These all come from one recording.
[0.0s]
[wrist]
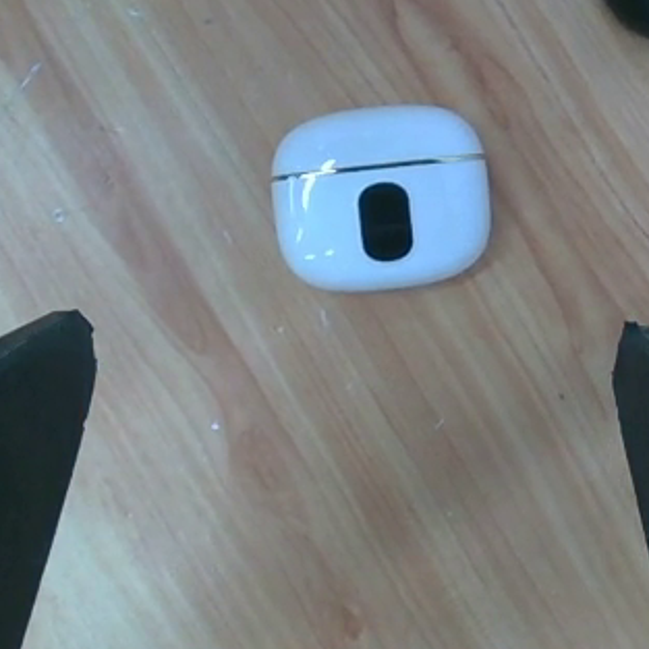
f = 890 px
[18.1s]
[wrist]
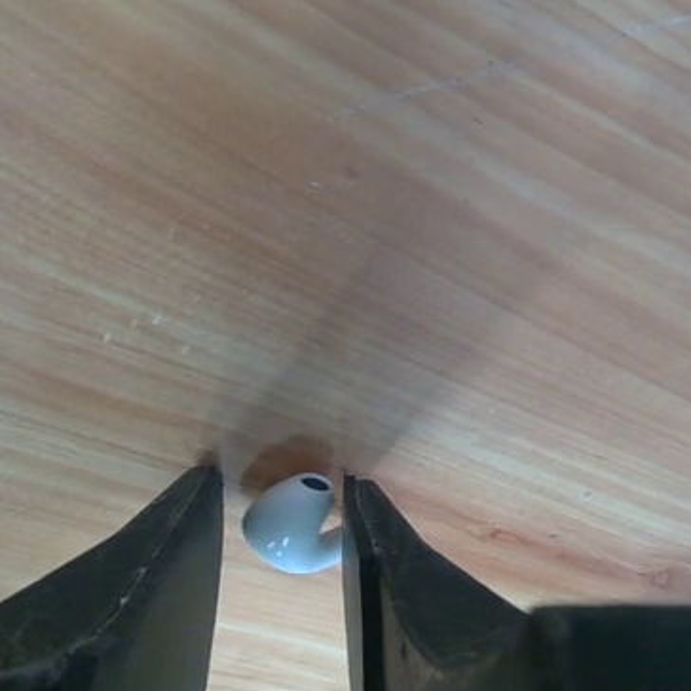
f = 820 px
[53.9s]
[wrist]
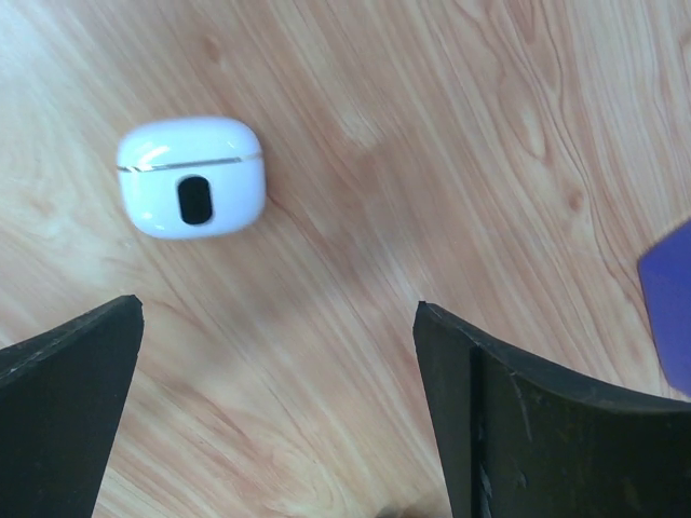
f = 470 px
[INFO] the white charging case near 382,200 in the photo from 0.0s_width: 0.052 metres
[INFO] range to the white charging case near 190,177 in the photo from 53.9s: 0.165 metres
